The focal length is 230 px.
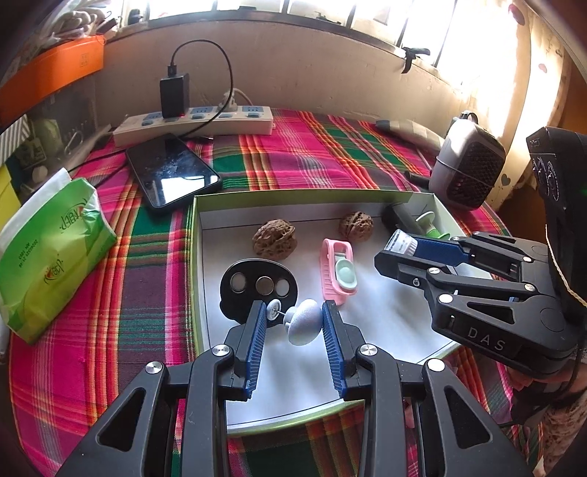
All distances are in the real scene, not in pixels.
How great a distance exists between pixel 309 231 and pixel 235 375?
0.138m

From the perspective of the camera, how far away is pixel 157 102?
1.071 feet

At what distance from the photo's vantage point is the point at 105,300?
11.9 cm

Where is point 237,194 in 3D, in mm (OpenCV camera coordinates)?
(-40, -39, 155)

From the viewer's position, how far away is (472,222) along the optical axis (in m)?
0.274

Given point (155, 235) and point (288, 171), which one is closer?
point (155, 235)

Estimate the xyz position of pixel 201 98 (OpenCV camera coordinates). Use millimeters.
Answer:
(-186, -309, 357)

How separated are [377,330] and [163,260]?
16.4cm

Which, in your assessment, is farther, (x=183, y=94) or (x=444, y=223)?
(x=183, y=94)

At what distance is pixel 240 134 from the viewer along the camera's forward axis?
0.952 feet

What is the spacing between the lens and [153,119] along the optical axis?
0.259 metres

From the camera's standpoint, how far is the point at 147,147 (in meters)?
0.227

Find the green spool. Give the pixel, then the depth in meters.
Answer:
(427,222), 0.192 meters

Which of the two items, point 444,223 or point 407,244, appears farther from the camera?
point 444,223

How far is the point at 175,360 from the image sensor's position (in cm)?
11.0

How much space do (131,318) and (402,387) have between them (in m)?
0.158

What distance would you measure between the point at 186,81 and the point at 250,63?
0.166 m

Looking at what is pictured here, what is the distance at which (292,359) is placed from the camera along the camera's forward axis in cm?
12.4
